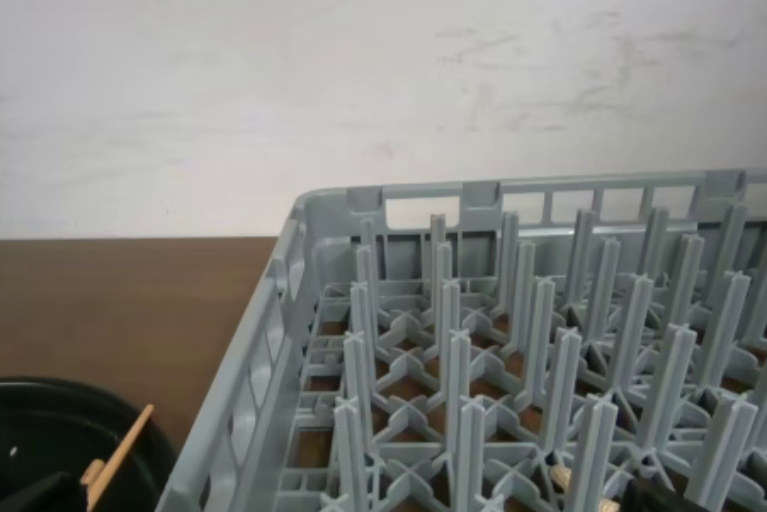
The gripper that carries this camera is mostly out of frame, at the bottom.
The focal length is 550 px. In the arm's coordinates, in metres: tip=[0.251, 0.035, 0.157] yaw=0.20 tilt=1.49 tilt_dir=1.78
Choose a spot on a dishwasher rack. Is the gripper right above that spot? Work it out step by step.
Dishwasher rack: at (524, 420)
Where the gripper would land: below the picture
Gap right in the picture ≈ 0.093 m
Gap up in the picture ≈ 0.193 m
Picture right, in the arm's axes = (cos(yaw), sin(yaw)) = (cos(0.20), sin(0.20)) = (0.980, 0.199)
Picture up, in the arm's axes = (-sin(yaw), cos(yaw)) = (-0.199, 0.980)
Move = gap right * picture right + gap up * picture up = 0.093 * (0.980, 0.199) + 0.193 * (-0.199, 0.980) = (0.053, 0.208) m
Target = tip + move = (0.251, 0.035) + (0.053, 0.208) = (0.304, 0.243) m
Distance to move = sqrt(0.053^2 + 0.208^2) = 0.215 m
Lined up (within 0.02 m)? 0.215 >= 0.02, so no
